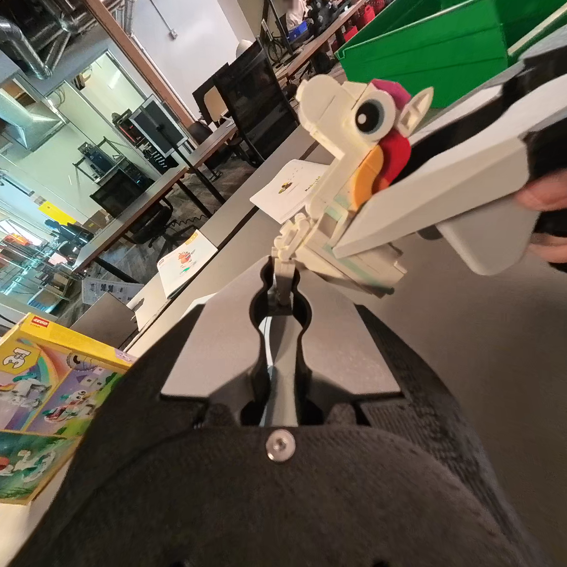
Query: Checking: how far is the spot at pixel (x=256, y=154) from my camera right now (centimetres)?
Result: 191.1 cm
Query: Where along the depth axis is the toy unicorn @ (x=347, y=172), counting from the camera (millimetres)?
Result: 97 mm
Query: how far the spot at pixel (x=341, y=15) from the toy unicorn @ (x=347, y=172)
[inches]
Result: 143.3 in
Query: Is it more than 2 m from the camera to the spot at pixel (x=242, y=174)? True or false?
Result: true
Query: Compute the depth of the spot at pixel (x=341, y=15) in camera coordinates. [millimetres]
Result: 2453 mm
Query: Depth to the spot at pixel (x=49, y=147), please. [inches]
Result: 181.8 in
